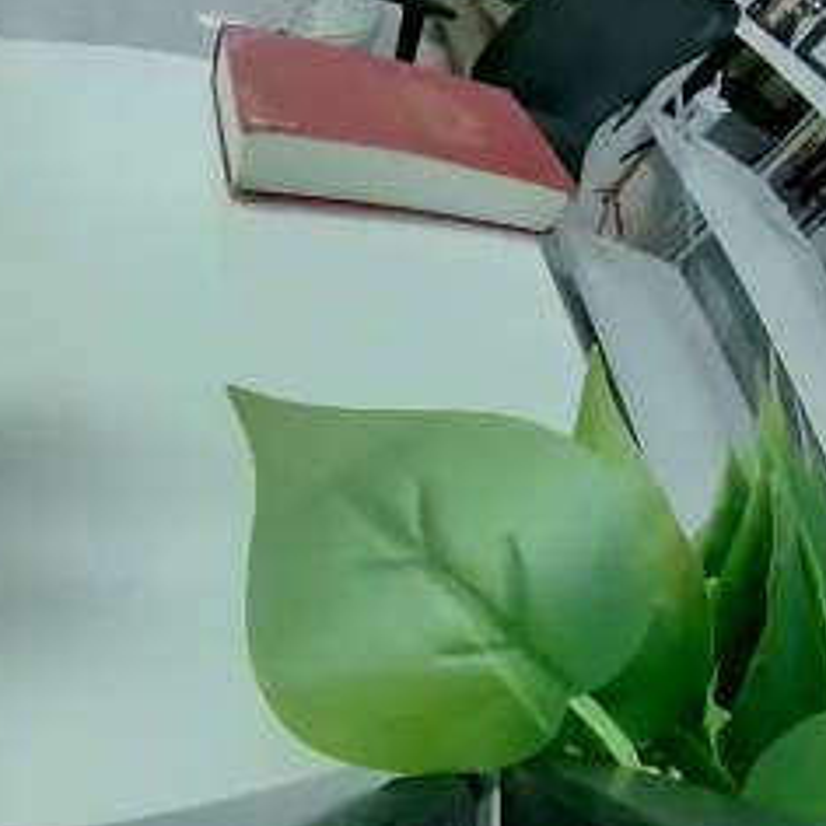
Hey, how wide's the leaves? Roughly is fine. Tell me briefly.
Close to 3 inches.
